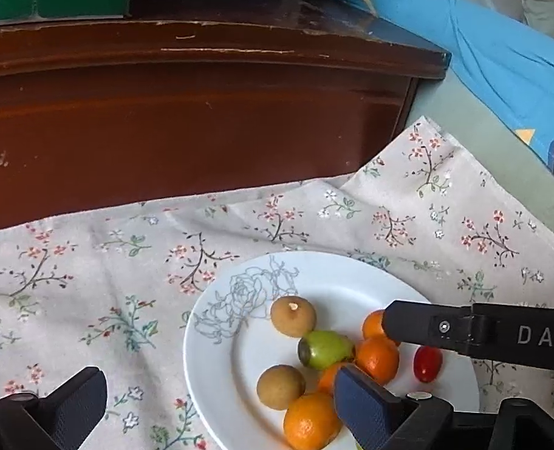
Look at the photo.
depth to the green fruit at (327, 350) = 27.0cm
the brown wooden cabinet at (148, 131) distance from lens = 32.5cm
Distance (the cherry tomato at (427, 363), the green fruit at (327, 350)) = 7.7cm
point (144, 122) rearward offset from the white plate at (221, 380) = 6.7cm
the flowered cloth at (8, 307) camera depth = 26.0cm
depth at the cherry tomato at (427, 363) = 28.9cm
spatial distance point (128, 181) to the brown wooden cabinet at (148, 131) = 4.6cm
